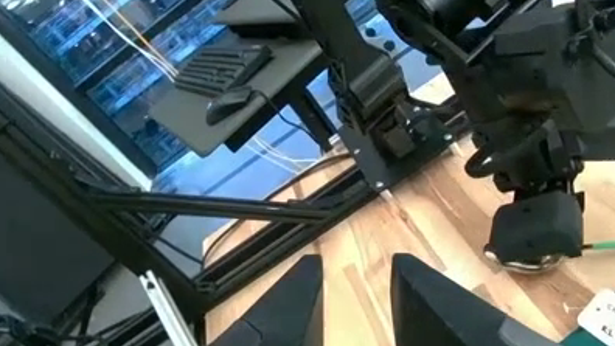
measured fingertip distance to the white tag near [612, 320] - 14.0 inches
